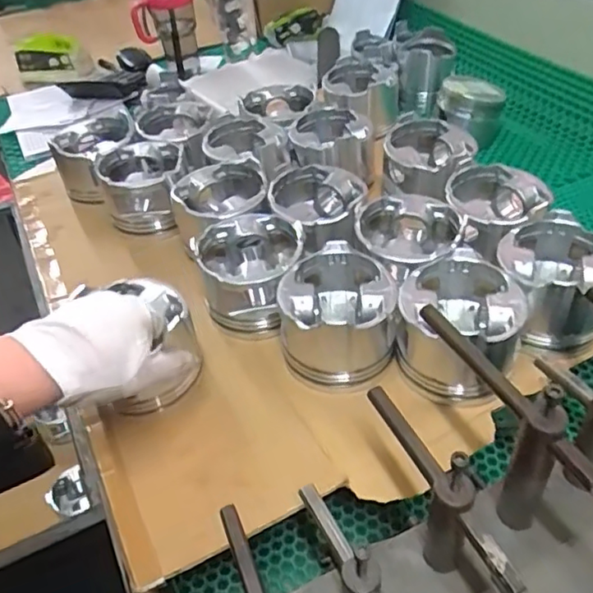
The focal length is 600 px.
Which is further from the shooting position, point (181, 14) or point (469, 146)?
point (181, 14)

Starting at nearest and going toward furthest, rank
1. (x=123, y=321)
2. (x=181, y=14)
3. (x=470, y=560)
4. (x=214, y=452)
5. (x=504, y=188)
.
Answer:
1. (x=470, y=560)
2. (x=123, y=321)
3. (x=214, y=452)
4. (x=504, y=188)
5. (x=181, y=14)

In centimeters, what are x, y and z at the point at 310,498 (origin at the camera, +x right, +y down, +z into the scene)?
(1.0, 13.4, 39.6)

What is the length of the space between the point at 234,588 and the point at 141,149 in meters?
0.493

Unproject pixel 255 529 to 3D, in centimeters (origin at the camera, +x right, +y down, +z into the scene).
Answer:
(-3.0, 16.9, 43.3)

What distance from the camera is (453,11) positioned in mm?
1375

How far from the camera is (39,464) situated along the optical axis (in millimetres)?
418

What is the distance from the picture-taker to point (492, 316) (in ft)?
1.574

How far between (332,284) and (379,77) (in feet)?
1.368

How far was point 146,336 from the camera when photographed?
0.434 meters

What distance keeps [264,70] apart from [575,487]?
3.659 feet

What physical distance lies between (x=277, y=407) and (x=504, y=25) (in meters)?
1.318

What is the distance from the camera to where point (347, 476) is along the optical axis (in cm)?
45.8

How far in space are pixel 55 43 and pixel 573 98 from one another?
3.334 ft

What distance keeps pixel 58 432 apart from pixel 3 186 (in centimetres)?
83.3

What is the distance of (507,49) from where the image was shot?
1085mm

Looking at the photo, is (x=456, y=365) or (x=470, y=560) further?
(x=456, y=365)

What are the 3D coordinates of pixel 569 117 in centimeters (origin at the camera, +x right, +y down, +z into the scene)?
(45.4, -29.7, 98.9)

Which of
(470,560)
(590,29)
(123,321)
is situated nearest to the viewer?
(470,560)

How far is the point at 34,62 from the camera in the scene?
1236 mm

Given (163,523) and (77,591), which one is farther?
(77,591)

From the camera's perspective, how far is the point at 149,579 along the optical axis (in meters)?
0.412

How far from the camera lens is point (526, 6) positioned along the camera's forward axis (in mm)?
1412
